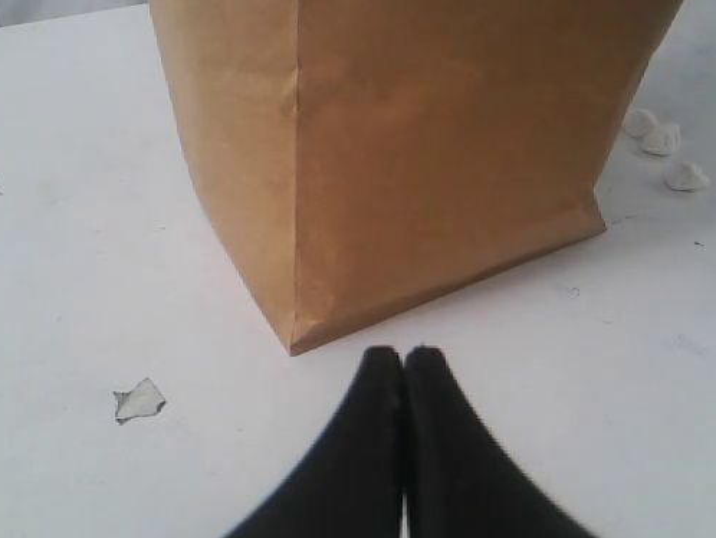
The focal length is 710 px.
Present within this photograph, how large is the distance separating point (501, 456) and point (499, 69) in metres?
0.226

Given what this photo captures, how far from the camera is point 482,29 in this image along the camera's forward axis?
0.263m

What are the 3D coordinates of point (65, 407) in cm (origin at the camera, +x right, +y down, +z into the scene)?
(-12.3, 5.8, 31.3)

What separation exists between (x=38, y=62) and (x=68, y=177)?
19.6 cm

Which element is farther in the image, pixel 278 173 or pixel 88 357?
pixel 88 357

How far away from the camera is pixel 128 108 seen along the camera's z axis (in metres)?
0.527

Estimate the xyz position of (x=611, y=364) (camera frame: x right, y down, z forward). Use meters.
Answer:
(0.120, 0.045, 0.335)

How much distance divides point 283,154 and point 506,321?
0.149 m

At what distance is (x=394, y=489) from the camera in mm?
82

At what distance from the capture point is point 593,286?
0.378m

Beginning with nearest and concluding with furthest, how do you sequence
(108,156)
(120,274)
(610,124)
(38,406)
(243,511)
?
(243,511) < (38,406) < (610,124) < (120,274) < (108,156)

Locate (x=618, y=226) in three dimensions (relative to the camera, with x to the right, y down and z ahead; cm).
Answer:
(15.8, -2.5, 42.1)

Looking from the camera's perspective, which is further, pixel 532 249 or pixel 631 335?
pixel 532 249

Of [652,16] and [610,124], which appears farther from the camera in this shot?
[610,124]

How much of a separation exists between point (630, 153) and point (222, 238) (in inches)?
11.48

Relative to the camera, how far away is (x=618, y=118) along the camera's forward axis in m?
0.352

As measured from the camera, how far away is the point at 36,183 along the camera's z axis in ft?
1.458

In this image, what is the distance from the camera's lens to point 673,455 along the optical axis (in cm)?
29.6

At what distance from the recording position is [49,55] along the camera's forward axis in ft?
1.968

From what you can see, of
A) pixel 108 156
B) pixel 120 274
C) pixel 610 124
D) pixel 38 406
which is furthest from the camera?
pixel 108 156

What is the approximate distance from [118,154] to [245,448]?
0.256 metres

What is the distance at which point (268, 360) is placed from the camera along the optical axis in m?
0.337

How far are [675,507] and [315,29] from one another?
0.736 ft
